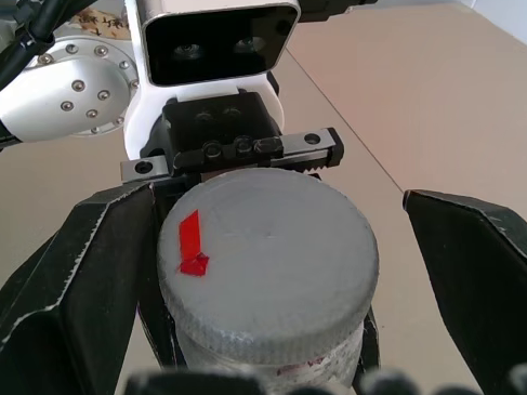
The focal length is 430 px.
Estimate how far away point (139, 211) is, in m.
0.088
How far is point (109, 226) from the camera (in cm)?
7.4
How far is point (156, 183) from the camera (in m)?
0.132
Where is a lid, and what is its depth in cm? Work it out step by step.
Pixel: (268, 261)
Edges: (158, 266), (377, 266)
Size in the image = 377 - 158 = 219 px
Actual size ≈ 4.4 cm
Depth = focal length × actual size / size in the image = 430 × 4.4 / 219 = 8.6 cm
